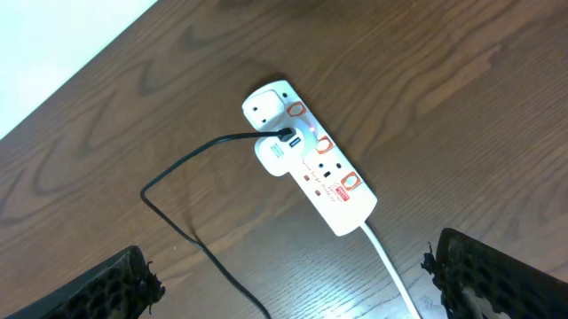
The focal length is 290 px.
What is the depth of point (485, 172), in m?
0.34
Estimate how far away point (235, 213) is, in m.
0.39
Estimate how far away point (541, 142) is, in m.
0.33
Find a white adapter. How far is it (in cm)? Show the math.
Pixel: (303, 154)
Opposite edges: (252, 94), (356, 227)
Apparent span = sqrt((356 - 252)^2 + (227 - 94)^2) = 169 px
Actual span ≈ 20.6 cm
Distance from the camera = focal length * actual span / apparent span = 290 * 20.6 / 169 = 35.3 cm
